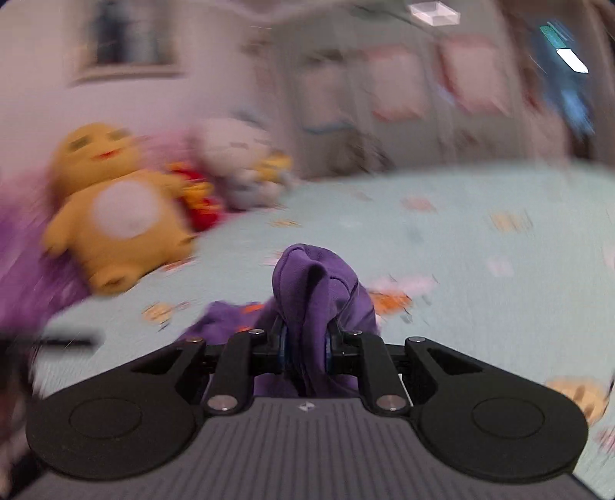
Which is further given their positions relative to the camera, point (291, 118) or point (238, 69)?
point (291, 118)

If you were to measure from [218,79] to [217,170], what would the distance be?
86.7cm

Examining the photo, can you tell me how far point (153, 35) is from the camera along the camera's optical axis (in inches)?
44.29

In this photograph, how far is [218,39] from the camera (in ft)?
5.194

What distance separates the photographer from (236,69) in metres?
1.790

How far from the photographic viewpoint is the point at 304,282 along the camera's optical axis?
0.392ft

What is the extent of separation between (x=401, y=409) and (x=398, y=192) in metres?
1.073

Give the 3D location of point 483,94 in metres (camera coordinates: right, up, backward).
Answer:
(1.349, 1.229, -1.674)

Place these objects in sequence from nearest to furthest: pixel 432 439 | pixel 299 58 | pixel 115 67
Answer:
pixel 432 439, pixel 115 67, pixel 299 58

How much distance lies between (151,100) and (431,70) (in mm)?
2013

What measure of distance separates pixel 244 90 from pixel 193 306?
1.895m

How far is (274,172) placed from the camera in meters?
1.397

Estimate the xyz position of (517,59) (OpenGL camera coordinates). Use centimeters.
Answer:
(160.7, 149.9, -138.4)

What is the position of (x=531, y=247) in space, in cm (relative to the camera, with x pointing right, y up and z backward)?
(45.5, 0.9, -46.1)

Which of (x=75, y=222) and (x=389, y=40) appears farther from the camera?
(x=389, y=40)

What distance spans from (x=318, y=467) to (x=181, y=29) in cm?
211.0

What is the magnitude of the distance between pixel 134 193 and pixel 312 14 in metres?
2.331

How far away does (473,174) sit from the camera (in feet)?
3.490

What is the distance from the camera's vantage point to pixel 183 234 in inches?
36.49

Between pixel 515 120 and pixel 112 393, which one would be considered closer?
pixel 112 393

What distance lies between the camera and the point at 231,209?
1.433 meters

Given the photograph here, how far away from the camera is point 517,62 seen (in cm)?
139.6

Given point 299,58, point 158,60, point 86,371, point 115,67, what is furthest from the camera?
point 299,58
